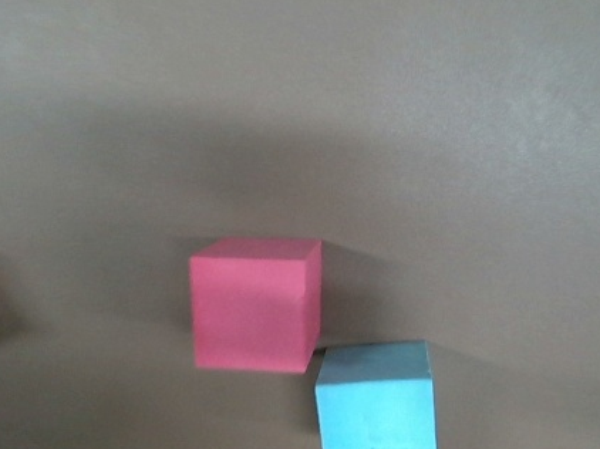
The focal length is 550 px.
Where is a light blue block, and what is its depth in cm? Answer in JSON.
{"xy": [373, 387], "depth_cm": 28.8}
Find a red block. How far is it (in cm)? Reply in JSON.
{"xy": [256, 287], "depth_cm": 28.1}
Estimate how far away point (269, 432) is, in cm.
36.6
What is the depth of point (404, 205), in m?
0.32
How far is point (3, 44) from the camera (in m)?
0.32
